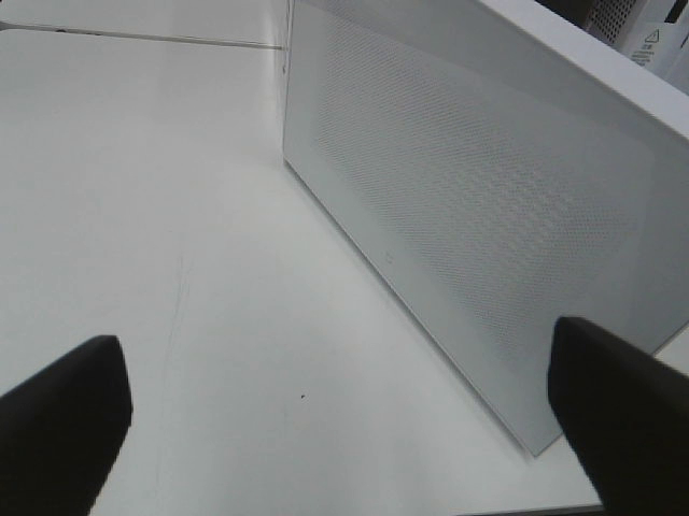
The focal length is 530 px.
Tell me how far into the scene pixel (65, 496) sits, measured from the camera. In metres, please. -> Estimated at 0.10 metres.
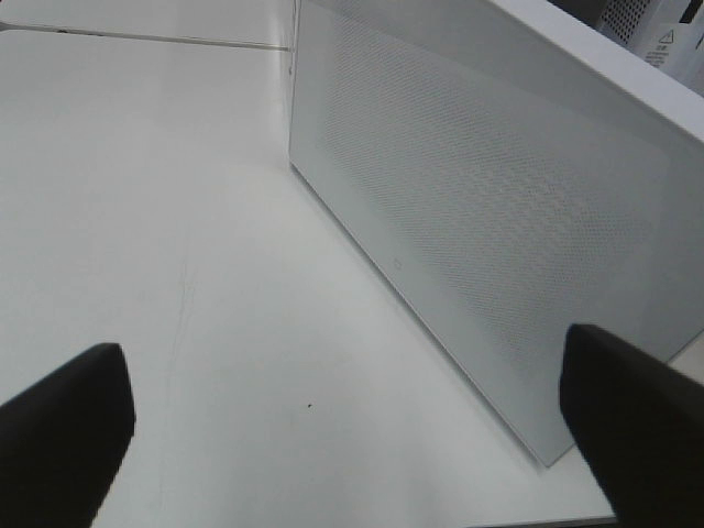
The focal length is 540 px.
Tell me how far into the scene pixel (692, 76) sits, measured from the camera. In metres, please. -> Estimated at 0.44 metres.
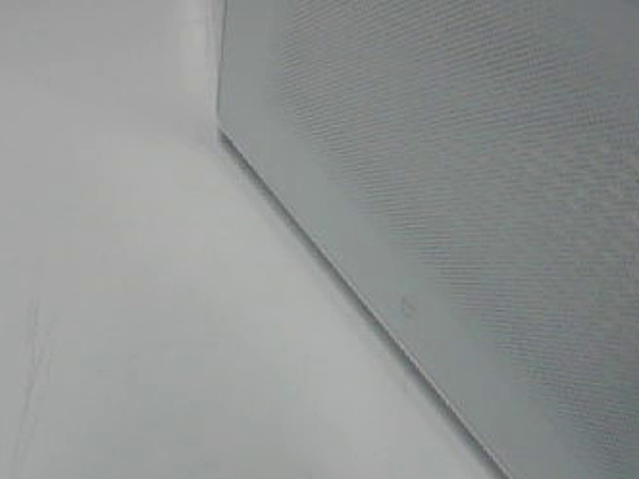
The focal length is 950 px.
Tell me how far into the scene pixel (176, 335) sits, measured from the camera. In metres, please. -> Estimated at 0.41 metres.
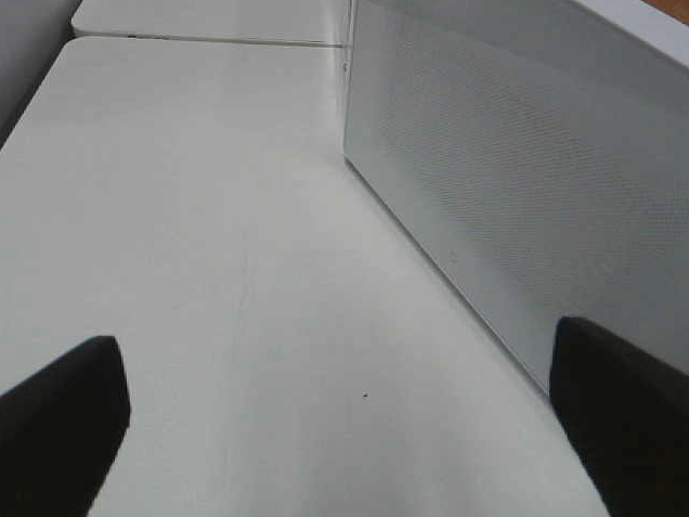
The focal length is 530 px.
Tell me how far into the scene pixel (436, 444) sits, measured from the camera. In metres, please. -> Estimated at 0.34 metres.
